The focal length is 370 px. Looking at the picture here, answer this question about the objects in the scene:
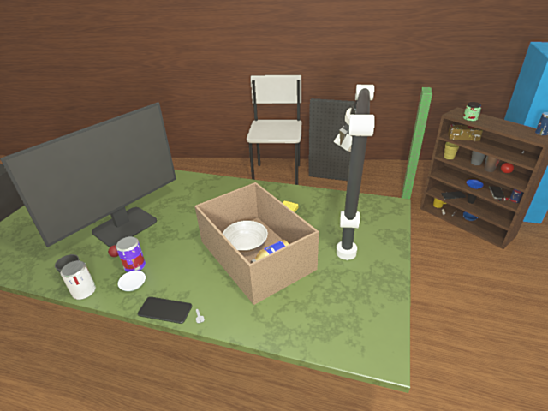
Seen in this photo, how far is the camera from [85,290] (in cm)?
120.2

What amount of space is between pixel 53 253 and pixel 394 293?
1.250m

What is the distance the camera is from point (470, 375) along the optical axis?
1.801 m

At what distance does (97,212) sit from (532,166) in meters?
2.335

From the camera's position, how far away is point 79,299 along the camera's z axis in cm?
121.1

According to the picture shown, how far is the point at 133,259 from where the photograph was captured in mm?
1270

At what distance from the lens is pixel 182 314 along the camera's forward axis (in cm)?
113.9

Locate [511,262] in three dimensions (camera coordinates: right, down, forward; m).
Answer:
(1.545, 0.370, 2.405)

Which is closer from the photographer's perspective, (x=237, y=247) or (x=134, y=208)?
(x=237, y=247)

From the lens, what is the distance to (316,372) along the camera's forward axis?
72.57 inches

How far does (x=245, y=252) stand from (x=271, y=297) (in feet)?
0.699

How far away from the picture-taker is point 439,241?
102.37 inches

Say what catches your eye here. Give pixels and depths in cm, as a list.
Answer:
- can (78, 279): 116.9 cm
- monitor (94, 176): 134.1 cm
- phone (164, 310): 115.5 cm
- bowl (131, 281): 126.8 cm

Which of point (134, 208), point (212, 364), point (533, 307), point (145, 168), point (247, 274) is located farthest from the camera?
point (533, 307)

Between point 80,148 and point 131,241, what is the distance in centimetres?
36.1

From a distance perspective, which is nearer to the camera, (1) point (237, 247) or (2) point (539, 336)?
(1) point (237, 247)

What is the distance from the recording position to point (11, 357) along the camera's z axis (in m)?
1.982

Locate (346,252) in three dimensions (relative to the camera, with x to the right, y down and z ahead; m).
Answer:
(0.254, 0.164, 1.298)
